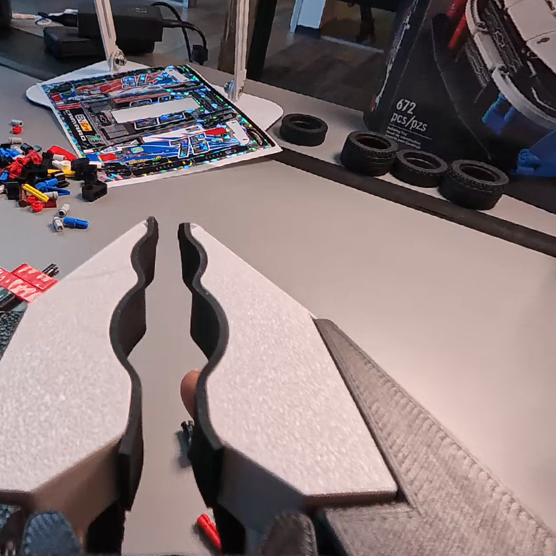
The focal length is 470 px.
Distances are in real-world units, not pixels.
[request] How distant is the point at <457, 476> from the point at <539, 324>?
[reply] Approx. 26.6 centimeters
[request] I'd like the distance from the camera to the point at <78, 479>.
[reply] Approx. 6.2 centimeters
[request] depth from camera for the point at <50, 162>
[reply] Approx. 32.2 centimeters
[request] Figure out whether the point at <201, 96> or the point at <190, 382> is nearer the camera.
[reply] The point at <190, 382>
